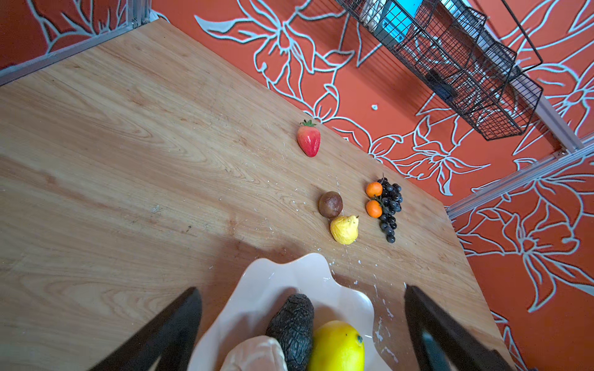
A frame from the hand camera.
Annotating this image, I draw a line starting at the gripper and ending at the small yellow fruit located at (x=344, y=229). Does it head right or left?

right

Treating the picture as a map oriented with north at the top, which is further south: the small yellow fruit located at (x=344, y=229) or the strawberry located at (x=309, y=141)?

the small yellow fruit

